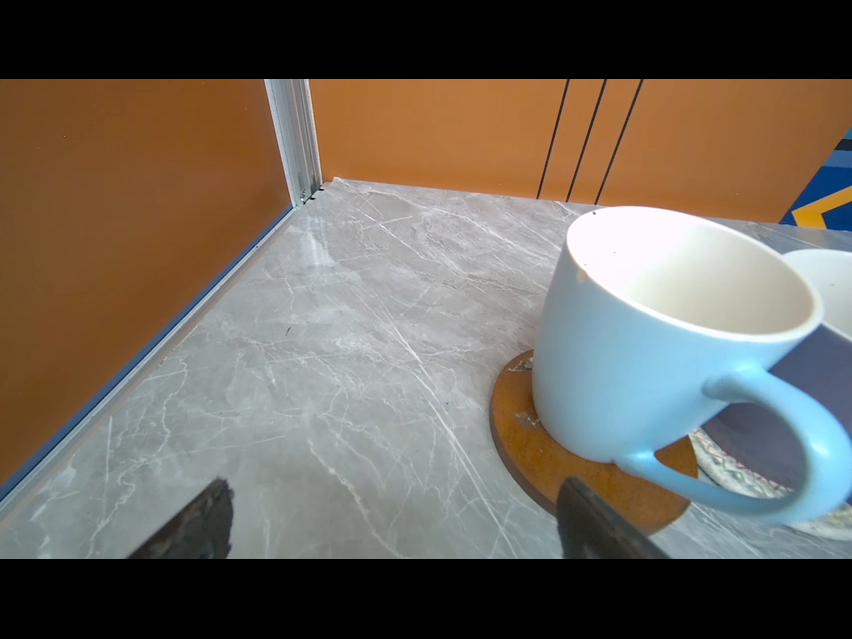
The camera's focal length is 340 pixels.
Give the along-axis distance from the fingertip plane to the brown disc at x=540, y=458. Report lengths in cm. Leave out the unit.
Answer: 6.7
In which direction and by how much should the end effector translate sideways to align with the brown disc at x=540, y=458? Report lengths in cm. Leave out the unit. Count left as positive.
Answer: -8.1
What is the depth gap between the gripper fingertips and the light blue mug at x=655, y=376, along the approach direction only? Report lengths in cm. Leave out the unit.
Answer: 3.4
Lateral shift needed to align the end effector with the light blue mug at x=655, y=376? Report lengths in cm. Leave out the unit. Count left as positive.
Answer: -9.4
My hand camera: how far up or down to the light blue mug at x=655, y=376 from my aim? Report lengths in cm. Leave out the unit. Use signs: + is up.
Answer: 1.3
